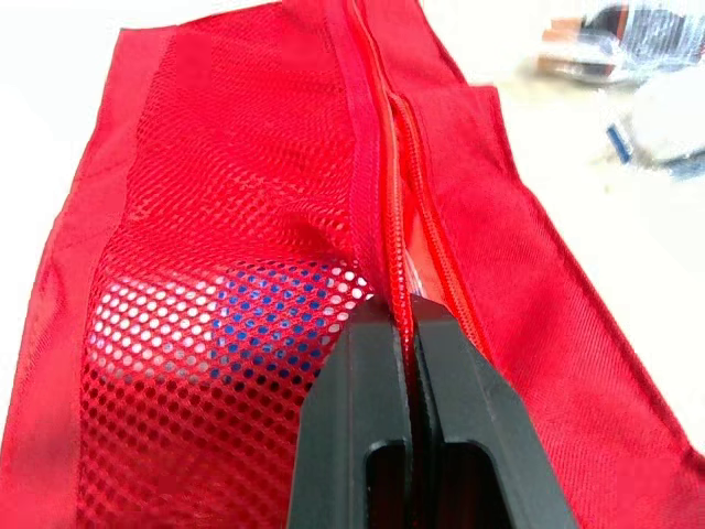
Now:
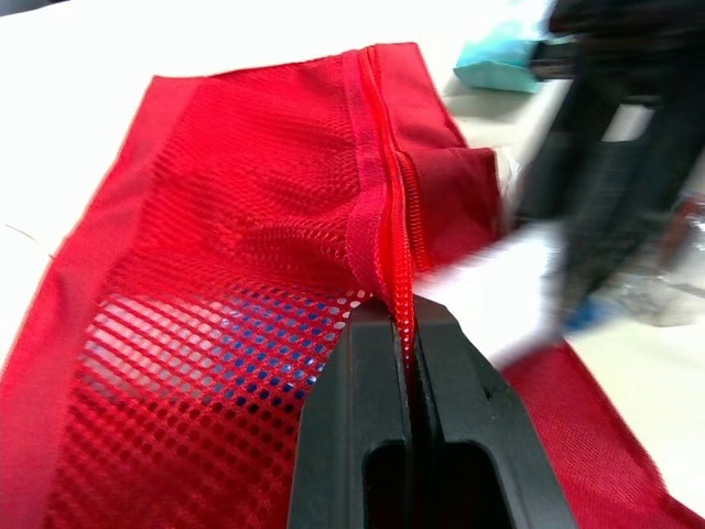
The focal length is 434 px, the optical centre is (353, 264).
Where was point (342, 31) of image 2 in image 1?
out of view
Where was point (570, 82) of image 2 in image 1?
out of view
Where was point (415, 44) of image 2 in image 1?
out of view
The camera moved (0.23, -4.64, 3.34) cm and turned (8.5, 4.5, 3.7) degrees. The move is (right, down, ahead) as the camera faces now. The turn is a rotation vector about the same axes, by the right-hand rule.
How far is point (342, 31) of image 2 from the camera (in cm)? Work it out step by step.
In image 1: out of view, so can't triangulate
Depth: about 31.0 cm
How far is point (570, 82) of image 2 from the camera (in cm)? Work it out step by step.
In image 1: out of view, so can't triangulate
Depth: about 11.8 cm
